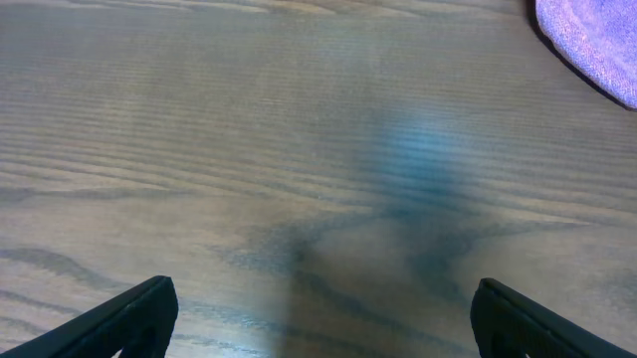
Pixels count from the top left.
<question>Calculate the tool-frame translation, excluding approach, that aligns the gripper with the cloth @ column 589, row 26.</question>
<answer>right: 20.9 centimetres, up: 7.0 centimetres</answer>
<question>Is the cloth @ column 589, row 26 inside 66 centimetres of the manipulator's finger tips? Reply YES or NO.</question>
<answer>YES</answer>
